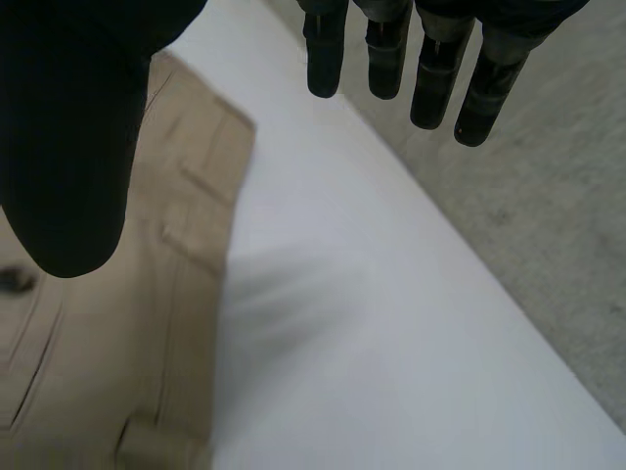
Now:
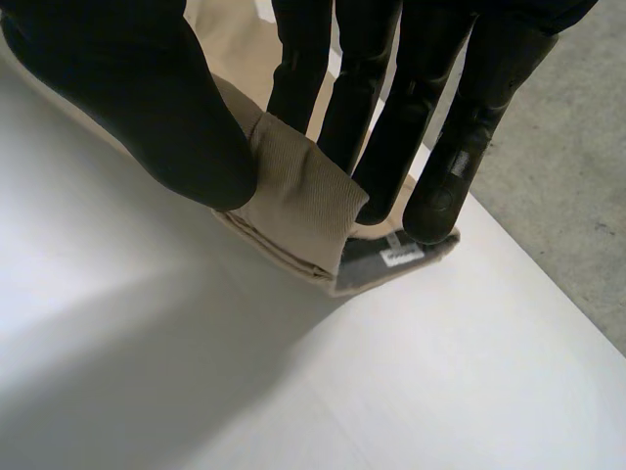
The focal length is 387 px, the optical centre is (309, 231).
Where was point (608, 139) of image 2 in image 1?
[625, 222]
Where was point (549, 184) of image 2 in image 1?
[562, 261]
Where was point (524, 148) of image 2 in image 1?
[538, 222]
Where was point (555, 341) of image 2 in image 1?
[560, 431]
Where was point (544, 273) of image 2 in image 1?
[554, 353]
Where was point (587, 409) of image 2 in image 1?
out of view
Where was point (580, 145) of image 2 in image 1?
[595, 225]
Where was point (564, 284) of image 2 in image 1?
[576, 366]
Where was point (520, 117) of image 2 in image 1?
[535, 191]
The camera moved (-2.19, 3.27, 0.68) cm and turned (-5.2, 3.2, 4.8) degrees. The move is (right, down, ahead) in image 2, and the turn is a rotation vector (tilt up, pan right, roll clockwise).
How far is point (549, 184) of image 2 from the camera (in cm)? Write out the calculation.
In image 1: (562, 261)
Lens distortion: small
Without the rotation = (562, 261) rotated by (5.2, -3.2, -4.8) degrees = (532, 206)
Disparity in y = 206 − 184 = 22 px
Pixels from centre = 206 − 231 = -25 px
Depth = (focal length × move down − pixels from centre × move ahead) ÷ disparity = (387 × 3.27 − (-25) × 0.68) ÷ 22 = (1265.49 − (-17)) ÷ 22 = 1282.49 ÷ 22 = 58.3 cm
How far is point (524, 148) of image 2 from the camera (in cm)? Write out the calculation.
In image 1: (538, 222)
Lens distortion: small
Without the rotation = (538, 222) rotated by (5.2, -3.2, -4.8) degrees = (509, 170)
Disparity in y = 170 − 148 = 22 px
Pixels from centre = 170 − 231 = -61 px
Depth = (focal length × move down − pixels from centre × move ahead) ÷ disparity = (387 × 3.27 − (-61) × 0.68) ÷ 22 = (1265.49 − (-41.48)) ÷ 22 = 1306.97 ÷ 22 = 59.4 cm
